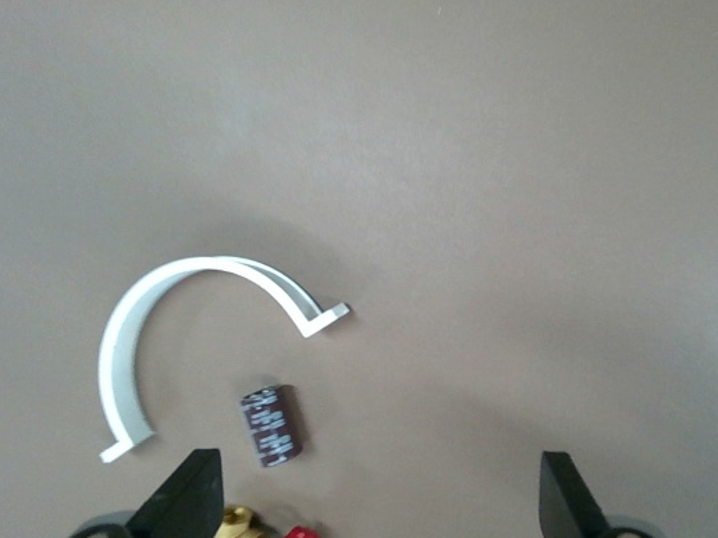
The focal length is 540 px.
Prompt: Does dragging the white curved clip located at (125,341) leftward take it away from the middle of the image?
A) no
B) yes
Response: B

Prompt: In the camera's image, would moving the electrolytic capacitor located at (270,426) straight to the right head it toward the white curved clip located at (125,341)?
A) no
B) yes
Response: A

